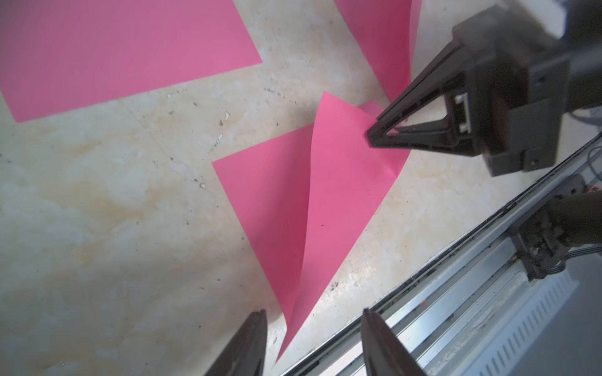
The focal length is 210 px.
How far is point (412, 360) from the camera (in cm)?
6.4
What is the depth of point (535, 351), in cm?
25.0
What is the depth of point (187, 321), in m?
0.152
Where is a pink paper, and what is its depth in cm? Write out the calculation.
Pixel: (308, 184)
Edge pixels: (219, 159), (353, 244)
Span in the image = √((353 − 219)² + (244 − 159)²) = 159 px
True span ≈ 14.1 cm
Depth = focal length × true span / span in the image = 210 × 14.1 / 159 = 18.6 cm
